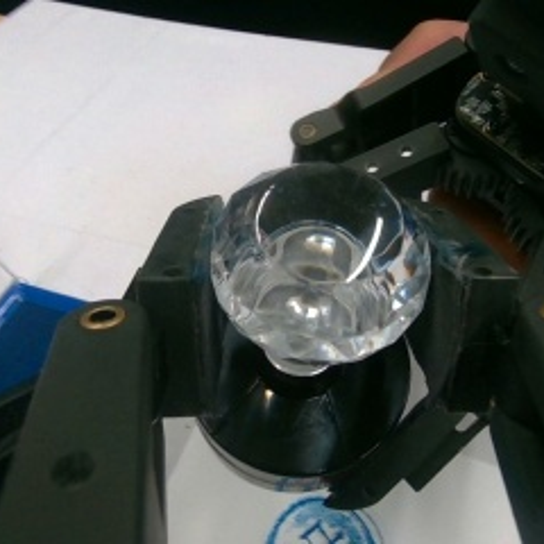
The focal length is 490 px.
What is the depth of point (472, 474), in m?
0.205
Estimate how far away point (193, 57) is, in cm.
43.1
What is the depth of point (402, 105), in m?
0.141
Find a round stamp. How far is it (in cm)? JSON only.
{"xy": [311, 524], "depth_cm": 19.1}
